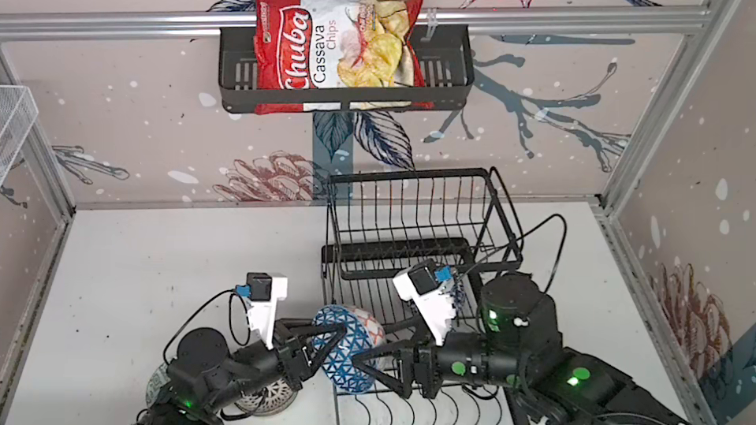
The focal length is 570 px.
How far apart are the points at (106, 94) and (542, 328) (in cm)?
87.9
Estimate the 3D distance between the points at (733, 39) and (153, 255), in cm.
109.3
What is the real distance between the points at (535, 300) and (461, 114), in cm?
64.7
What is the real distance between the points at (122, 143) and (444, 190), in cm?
65.8
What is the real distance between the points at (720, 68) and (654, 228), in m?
0.31
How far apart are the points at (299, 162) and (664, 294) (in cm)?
76.2
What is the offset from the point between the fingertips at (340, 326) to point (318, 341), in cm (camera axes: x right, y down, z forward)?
-2.9, 2.2, 0.6
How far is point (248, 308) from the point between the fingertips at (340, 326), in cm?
13.2
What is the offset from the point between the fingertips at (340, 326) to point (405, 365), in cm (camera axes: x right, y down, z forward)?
6.5, 2.7, -12.6
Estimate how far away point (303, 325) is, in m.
0.76
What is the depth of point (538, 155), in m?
1.20
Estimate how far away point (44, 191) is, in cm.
120.3
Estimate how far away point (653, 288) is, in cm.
113.9
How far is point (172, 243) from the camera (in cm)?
121.1
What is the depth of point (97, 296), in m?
1.09
